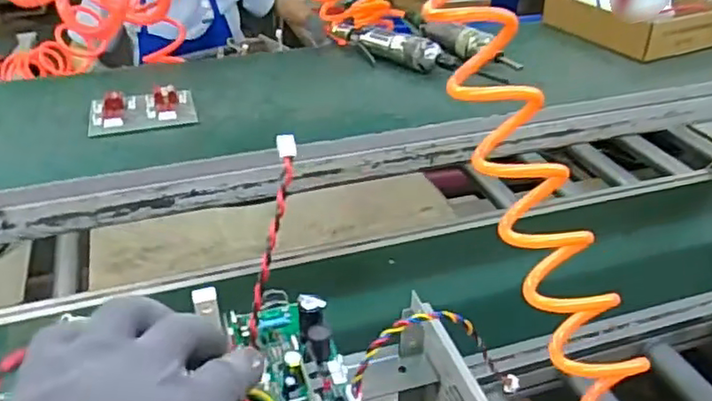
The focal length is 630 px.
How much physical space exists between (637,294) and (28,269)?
1.063 meters

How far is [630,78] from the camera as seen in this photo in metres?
0.904

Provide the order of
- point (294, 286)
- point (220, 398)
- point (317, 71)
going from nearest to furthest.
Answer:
1. point (220, 398)
2. point (317, 71)
3. point (294, 286)

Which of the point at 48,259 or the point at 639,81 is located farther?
the point at 48,259

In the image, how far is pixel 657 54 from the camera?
86.1 cm

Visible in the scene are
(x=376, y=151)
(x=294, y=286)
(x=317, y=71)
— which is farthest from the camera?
(x=294, y=286)

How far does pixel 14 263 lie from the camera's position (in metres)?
1.119

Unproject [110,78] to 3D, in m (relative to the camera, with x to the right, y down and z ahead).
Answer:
(-0.343, -0.170, 0.881)

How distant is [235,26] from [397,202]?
688mm

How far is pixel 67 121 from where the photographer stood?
72.2 cm

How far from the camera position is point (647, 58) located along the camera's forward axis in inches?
33.96

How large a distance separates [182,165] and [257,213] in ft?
1.707

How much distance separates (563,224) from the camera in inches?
47.44

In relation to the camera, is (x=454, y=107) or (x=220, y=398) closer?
(x=220, y=398)

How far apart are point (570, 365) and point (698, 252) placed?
2.781ft

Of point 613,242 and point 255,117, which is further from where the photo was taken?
point 613,242

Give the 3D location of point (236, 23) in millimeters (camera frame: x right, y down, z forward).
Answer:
(-309, -455, 1626)

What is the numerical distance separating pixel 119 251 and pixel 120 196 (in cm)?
52.8

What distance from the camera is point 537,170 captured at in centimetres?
41.6

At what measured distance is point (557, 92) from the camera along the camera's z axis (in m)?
1.003

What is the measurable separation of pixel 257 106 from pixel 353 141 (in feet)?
0.456

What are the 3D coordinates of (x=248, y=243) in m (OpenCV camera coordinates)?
(-0.198, 0.079, 1.163)

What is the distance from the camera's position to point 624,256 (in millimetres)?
1134
